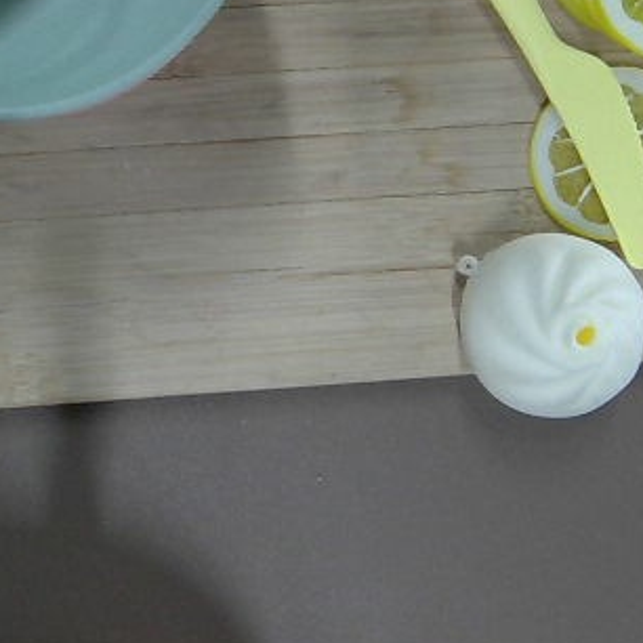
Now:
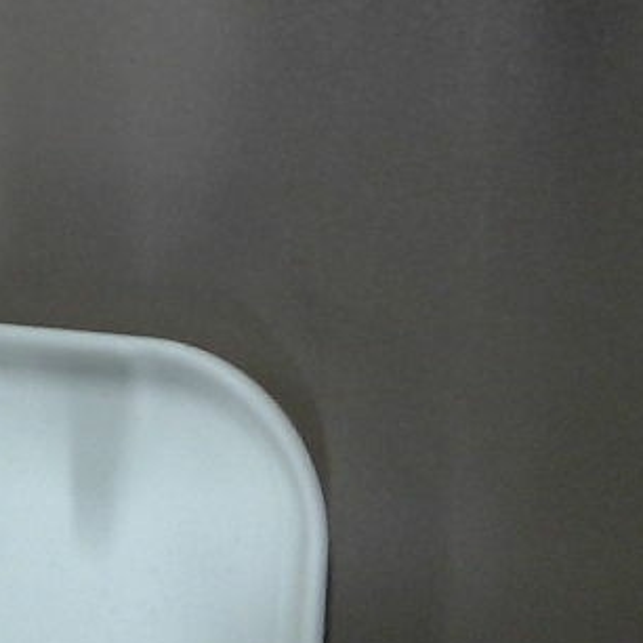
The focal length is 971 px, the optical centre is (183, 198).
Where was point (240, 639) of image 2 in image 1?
out of view
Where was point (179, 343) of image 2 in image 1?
out of view
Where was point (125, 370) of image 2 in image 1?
out of view
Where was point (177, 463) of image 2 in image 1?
out of view
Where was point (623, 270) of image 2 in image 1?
out of view
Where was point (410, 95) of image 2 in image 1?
out of view
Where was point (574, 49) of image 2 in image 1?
out of view
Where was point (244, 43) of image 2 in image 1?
out of view
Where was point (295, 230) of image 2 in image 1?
out of view
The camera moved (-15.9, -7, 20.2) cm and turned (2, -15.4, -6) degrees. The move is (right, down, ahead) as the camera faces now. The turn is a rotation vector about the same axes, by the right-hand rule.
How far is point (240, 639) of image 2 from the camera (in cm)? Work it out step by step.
Match in image 1: out of view, so can't triangulate
Depth by eye ~ 18.7 cm
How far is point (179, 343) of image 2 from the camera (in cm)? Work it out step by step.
Match in image 1: out of view, so can't triangulate
Depth by eye ~ 18.9 cm
